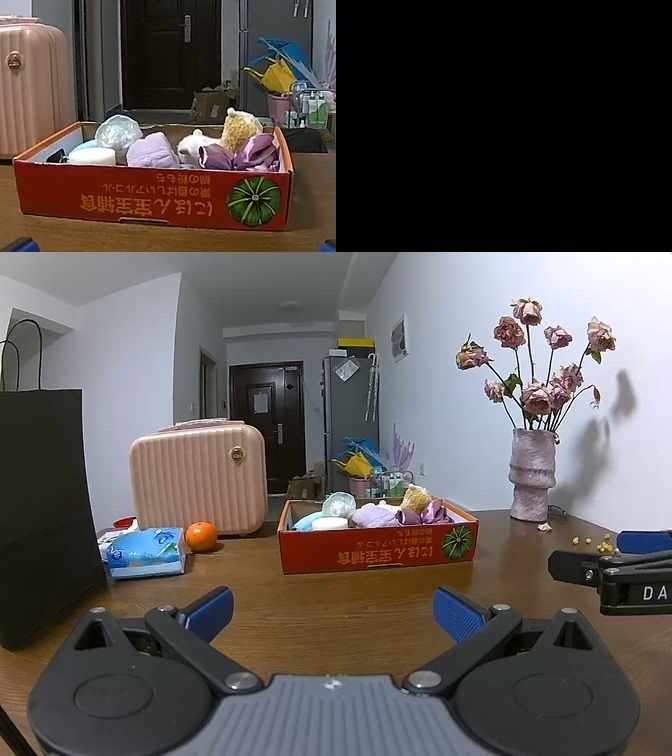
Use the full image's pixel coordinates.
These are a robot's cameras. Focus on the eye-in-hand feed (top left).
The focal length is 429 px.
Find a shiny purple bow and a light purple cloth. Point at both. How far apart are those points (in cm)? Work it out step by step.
Shiny purple bow: at (241, 155), depth ≈ 55.5 cm
Light purple cloth: at (153, 152), depth ≈ 50.9 cm
Difference in the image plane ≈ 11.1 cm
Depth difference = 55.5 − 50.9 = 4.6 cm
Distance = √(difference in the image plane² + depth difference²) = √(11.1² + 4.6²) = 12.0 cm
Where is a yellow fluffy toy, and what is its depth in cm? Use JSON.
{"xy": [241, 126], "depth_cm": 58.9}
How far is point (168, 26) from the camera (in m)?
4.892
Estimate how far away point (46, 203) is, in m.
0.502
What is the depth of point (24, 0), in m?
2.775
